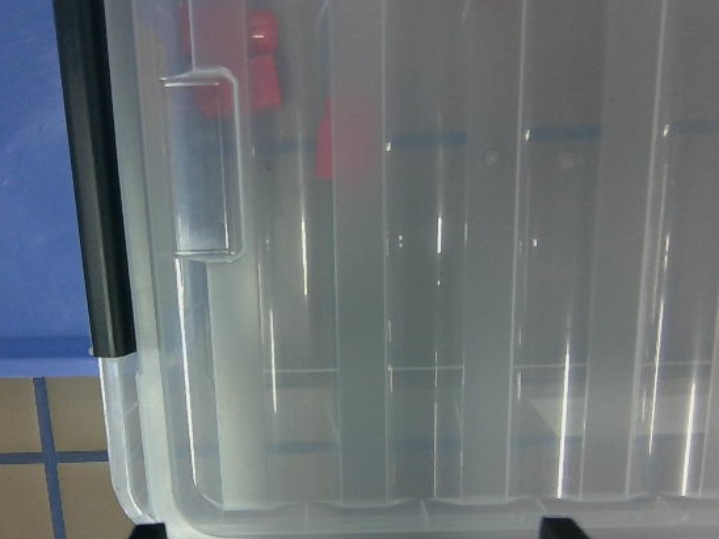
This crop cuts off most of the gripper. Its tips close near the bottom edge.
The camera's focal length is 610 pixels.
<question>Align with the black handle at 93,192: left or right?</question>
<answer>Left</answer>
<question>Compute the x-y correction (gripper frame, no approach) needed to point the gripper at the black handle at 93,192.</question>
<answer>Left: 3.9 inches, then up: 3.9 inches</answer>
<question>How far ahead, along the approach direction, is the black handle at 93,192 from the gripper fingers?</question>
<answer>4.1 inches</answer>
